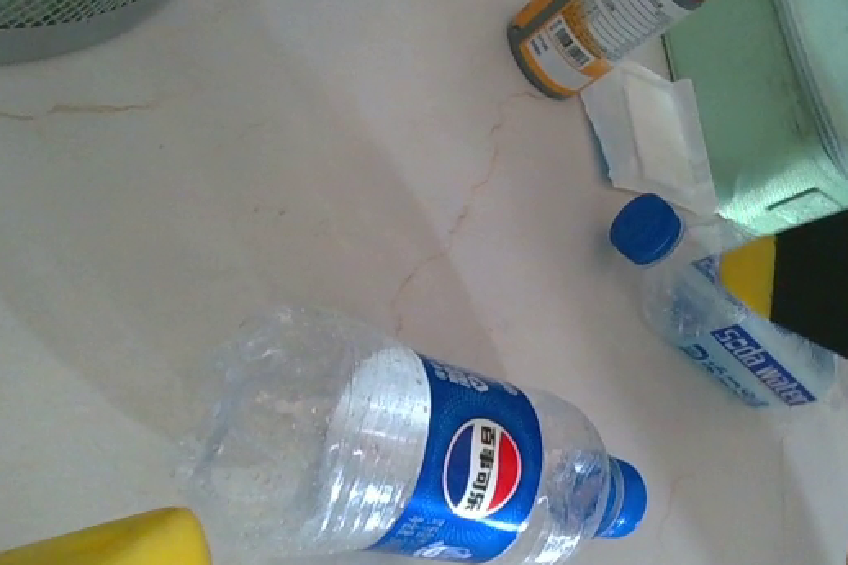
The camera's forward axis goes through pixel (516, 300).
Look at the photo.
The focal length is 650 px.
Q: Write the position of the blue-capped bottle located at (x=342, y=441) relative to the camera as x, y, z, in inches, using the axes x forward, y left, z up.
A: (5.9, 1.6, -1.3)
